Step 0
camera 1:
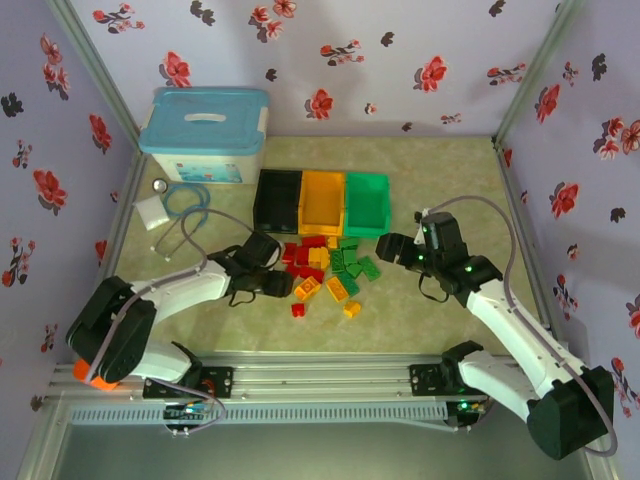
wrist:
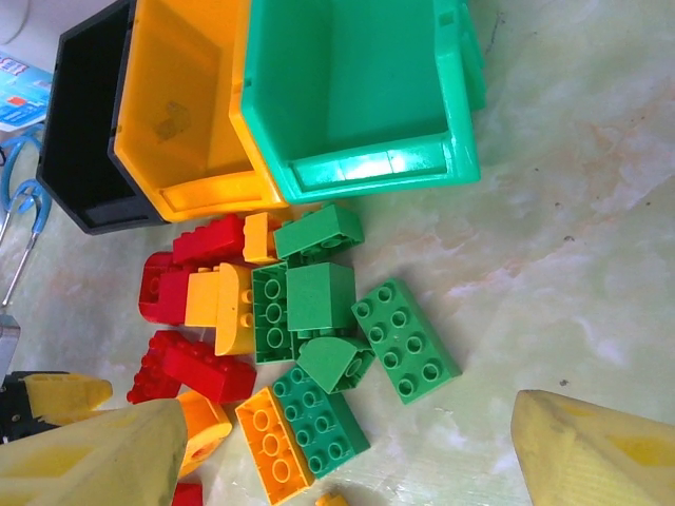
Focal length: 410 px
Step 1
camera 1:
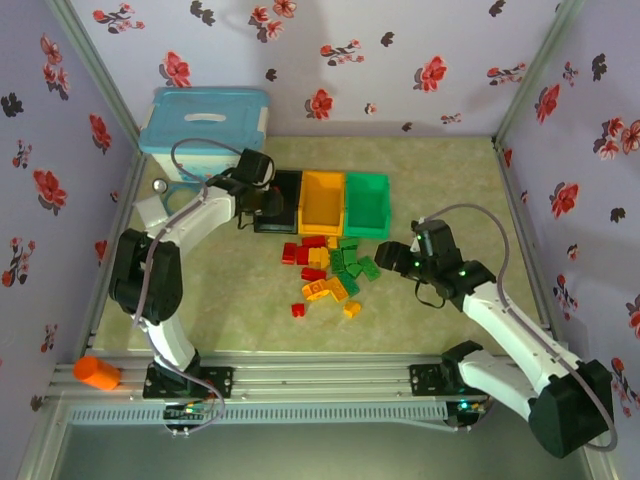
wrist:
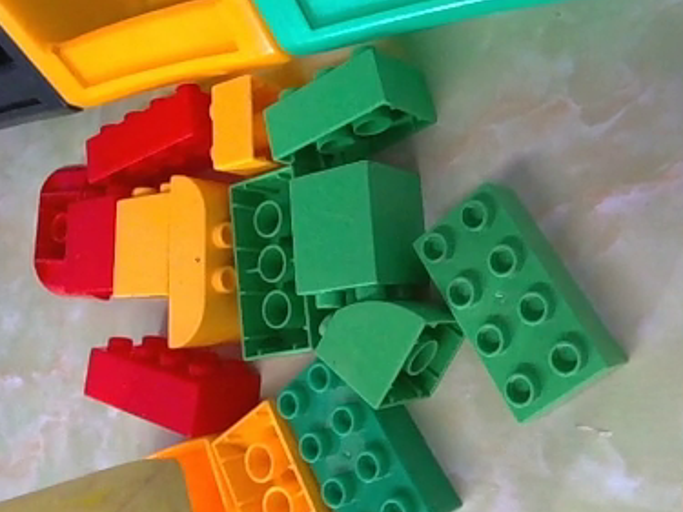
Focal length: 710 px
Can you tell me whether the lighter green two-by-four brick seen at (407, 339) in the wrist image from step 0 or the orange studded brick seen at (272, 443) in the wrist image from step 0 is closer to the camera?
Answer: the lighter green two-by-four brick
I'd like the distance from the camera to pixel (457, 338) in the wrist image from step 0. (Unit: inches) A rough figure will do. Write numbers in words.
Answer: nine inches
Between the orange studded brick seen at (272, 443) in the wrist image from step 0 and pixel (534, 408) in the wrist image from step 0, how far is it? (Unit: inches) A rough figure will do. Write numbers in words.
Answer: eight inches
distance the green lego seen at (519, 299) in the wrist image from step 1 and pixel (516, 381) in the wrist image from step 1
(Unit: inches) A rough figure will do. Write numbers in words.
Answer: one inch
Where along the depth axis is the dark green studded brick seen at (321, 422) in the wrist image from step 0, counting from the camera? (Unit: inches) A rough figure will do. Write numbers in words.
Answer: nine inches
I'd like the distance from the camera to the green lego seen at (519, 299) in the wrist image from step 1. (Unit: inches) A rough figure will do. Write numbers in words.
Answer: eight inches
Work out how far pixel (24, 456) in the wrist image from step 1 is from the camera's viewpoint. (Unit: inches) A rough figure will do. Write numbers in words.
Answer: fifteen inches
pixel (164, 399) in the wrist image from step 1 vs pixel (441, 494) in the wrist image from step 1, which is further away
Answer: pixel (164, 399) in the wrist image from step 1
